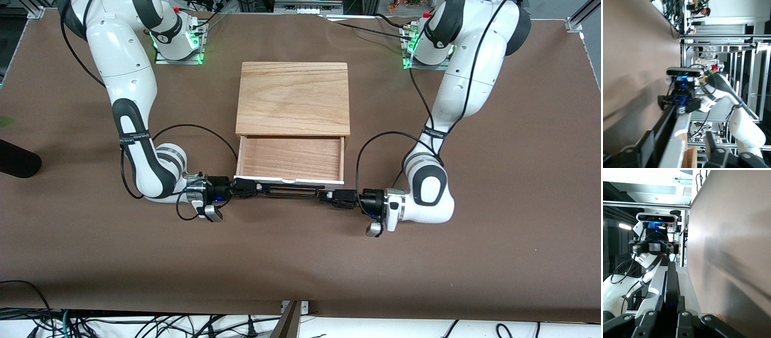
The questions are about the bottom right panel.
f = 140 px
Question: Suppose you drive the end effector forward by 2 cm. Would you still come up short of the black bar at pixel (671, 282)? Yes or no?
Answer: Yes.

